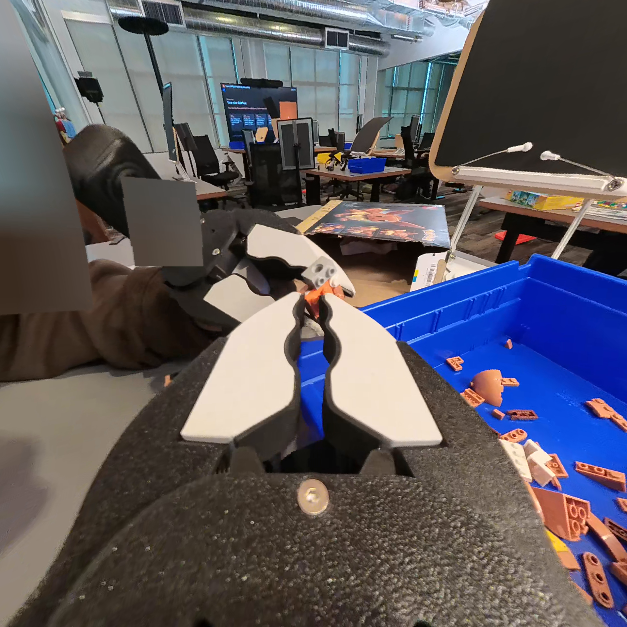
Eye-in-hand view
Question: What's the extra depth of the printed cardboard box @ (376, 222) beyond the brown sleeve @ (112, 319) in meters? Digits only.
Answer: 0.208

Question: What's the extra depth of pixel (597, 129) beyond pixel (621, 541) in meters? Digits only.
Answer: 0.137

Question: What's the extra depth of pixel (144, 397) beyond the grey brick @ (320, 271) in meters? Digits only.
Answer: 0.131

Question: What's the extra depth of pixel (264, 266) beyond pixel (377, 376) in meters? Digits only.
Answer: 0.111

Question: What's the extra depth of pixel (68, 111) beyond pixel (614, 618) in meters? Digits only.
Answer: 4.376

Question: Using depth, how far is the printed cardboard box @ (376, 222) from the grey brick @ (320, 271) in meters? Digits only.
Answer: 0.391

